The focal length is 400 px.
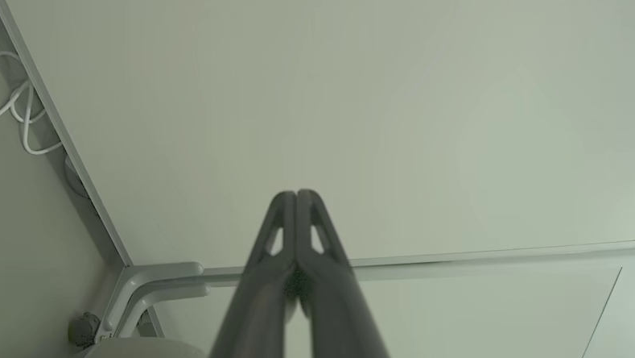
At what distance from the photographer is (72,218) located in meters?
0.832

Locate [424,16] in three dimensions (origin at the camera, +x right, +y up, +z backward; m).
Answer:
(0.167, 0.253, -0.611)

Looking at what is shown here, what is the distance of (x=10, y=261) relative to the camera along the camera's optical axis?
2.150 ft

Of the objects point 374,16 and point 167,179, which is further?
point 167,179

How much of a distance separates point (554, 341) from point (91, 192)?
1238 mm

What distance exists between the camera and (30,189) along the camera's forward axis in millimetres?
715

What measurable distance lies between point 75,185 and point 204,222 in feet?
0.986

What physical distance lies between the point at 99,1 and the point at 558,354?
4.578ft

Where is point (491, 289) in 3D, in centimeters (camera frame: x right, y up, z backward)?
(42.5, -26.9, -96.7)

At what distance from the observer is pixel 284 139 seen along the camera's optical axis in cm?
73.3

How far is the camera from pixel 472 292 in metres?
0.977

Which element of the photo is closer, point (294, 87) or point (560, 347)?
point (294, 87)

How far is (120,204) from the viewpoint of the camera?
2.677 feet

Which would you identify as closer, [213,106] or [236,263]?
[213,106]

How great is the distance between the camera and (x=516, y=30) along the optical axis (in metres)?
0.625

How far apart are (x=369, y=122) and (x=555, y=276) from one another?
2.031ft

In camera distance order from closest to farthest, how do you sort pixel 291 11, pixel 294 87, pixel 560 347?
pixel 291 11 → pixel 294 87 → pixel 560 347

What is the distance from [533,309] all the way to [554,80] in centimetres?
62.3

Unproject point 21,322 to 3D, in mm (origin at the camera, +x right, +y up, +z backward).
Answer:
(-522, -253, -667)

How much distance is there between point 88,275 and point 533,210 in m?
0.994

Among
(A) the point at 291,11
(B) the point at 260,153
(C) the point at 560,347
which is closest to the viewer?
(A) the point at 291,11

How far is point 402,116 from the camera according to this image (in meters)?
0.712

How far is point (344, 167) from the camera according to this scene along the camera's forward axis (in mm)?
773
